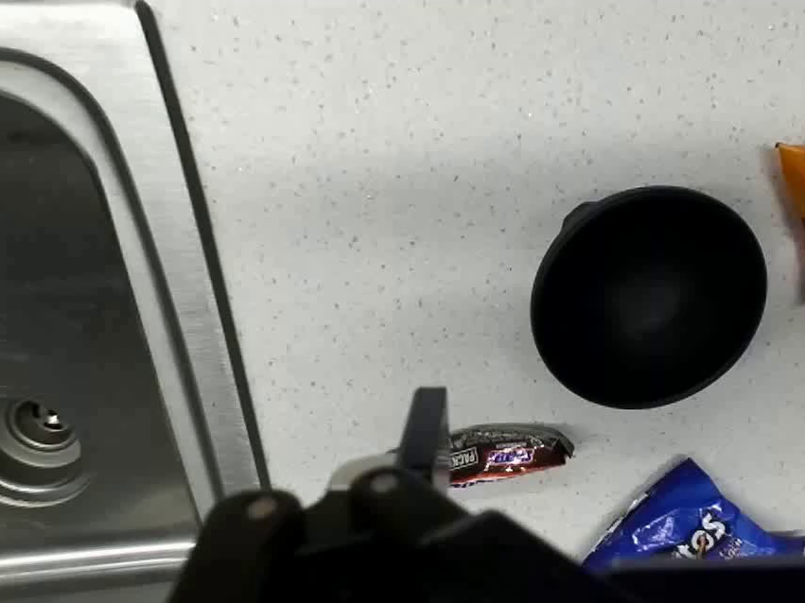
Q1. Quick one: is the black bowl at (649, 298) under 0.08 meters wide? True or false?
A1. False

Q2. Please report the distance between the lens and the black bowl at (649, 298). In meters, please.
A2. 0.376 meters

